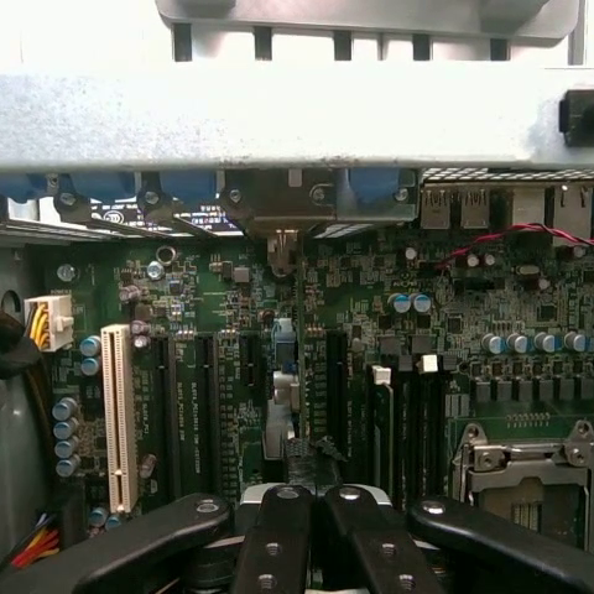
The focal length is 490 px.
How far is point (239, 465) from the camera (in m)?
0.236
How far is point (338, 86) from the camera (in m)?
0.077
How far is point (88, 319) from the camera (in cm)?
22.7
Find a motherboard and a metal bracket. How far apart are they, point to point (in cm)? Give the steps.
Motherboard: at (442, 365), depth ≈ 21.9 cm
Metal bracket: at (547, 21), depth ≈ 24.1 cm
Gap across the image ≈ 18.0 cm
Depth gap = 24.1 - 21.9 = 2.2 cm
Straight-line distance = √(gap across the image² + depth gap²) = √(18.0² + 2.2²) = 18.1 cm
